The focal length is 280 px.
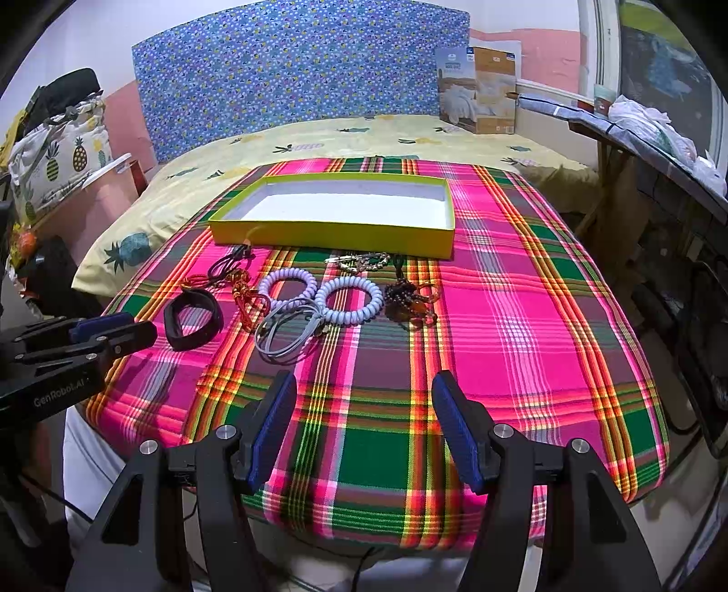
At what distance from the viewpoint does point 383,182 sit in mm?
363

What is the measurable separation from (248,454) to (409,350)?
5.51 inches

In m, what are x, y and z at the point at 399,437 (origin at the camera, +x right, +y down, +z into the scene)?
(0.021, 0.074, 0.145)

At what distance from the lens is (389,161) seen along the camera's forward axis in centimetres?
49.8

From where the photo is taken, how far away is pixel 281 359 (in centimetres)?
18.7

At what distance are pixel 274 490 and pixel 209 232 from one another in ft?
1.08

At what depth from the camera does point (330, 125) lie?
4.050 feet

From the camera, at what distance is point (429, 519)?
11.0 cm

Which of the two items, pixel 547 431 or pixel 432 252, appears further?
pixel 432 252

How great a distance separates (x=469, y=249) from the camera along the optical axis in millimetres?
278

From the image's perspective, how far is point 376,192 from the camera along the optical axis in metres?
0.37

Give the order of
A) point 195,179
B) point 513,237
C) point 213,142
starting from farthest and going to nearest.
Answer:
point 213,142
point 195,179
point 513,237

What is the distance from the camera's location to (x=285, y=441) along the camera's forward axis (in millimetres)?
144

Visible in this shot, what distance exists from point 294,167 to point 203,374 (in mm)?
464

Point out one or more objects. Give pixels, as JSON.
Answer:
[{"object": "band", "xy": [191, 340]}]

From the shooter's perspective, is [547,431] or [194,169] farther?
[194,169]

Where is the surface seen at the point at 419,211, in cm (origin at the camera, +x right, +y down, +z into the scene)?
(7.2, -12.0, 33.5)

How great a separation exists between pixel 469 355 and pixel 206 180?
916 mm
